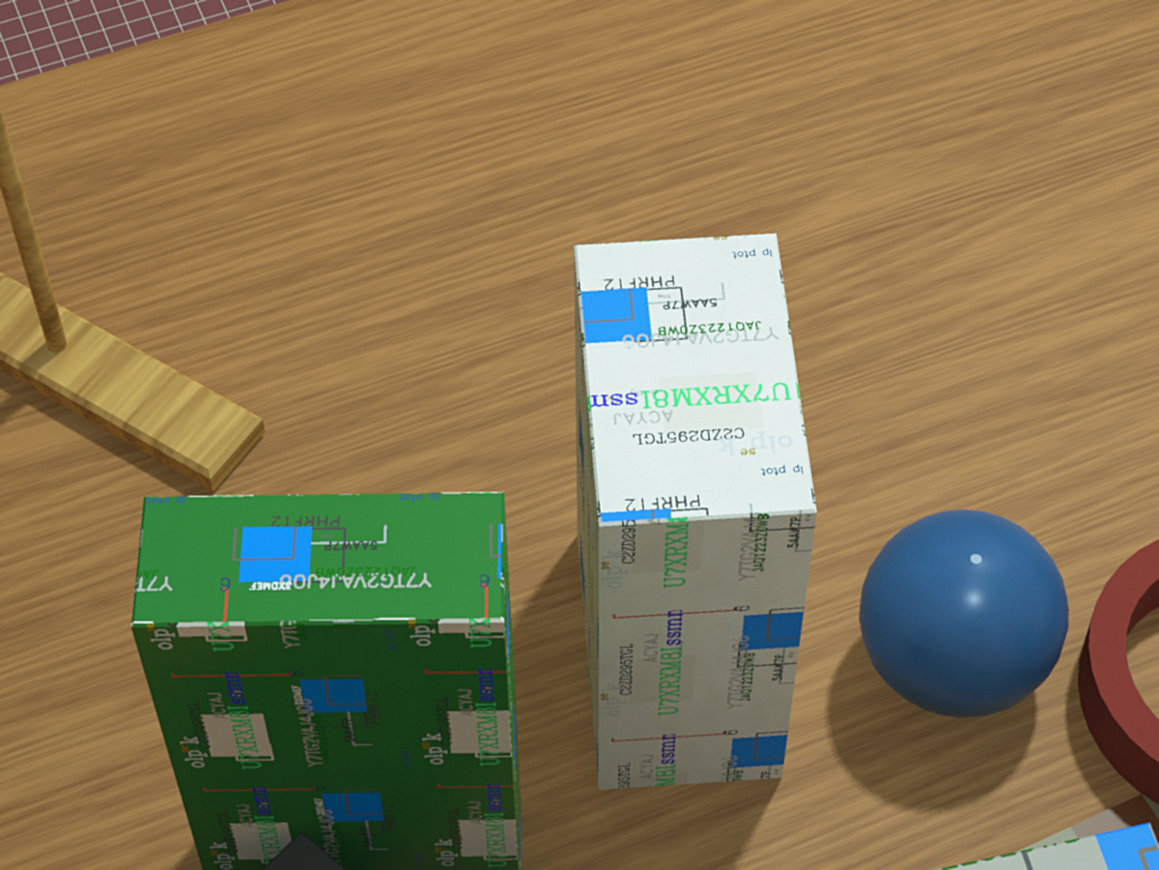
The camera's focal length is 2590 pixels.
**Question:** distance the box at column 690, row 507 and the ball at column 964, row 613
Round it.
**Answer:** roughly 13 centimeters

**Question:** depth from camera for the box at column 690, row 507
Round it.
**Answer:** It's about 71 centimeters away.

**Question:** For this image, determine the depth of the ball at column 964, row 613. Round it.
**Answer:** Maybe 80 centimeters.

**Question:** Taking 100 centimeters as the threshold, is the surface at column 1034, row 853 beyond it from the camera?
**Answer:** No

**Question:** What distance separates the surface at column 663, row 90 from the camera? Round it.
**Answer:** Its depth is about 100 centimeters.

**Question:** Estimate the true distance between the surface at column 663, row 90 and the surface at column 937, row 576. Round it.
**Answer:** The distance is about 28 centimeters.

